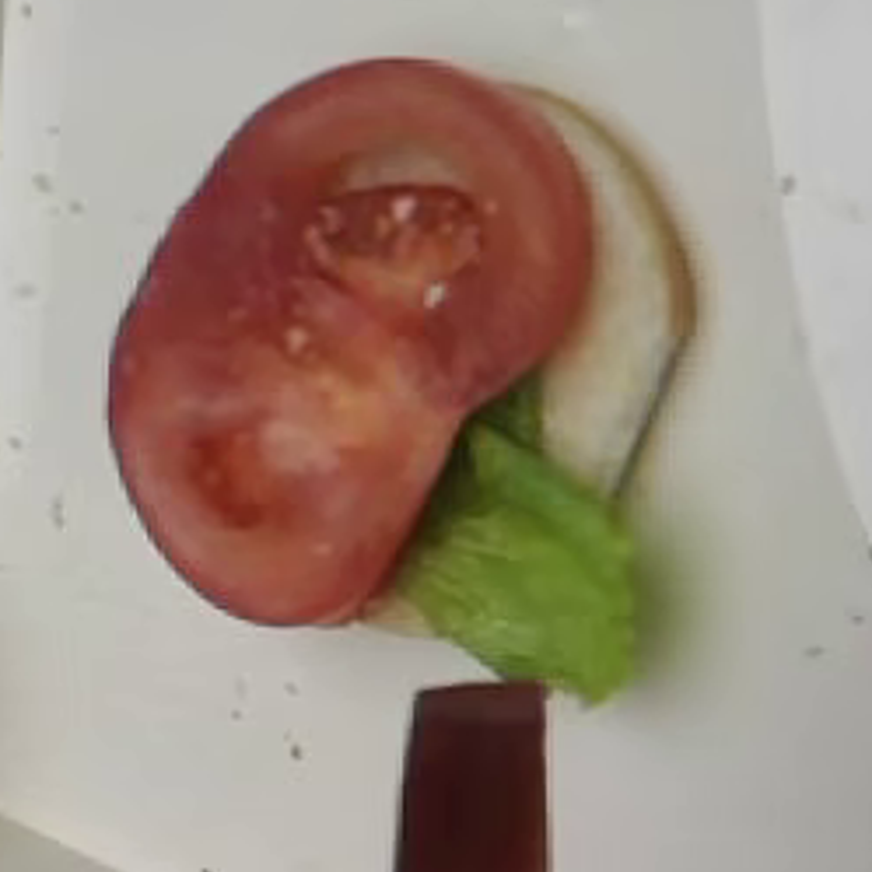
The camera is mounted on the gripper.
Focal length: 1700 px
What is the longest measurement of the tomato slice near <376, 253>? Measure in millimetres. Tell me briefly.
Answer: The longest visible dimension of the tomato slice near <376, 253> is 90 millimetres.
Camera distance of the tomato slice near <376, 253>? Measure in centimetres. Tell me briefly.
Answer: Along the camera's viewing axis, the tomato slice near <376, 253> is 25.9 centimetres out.
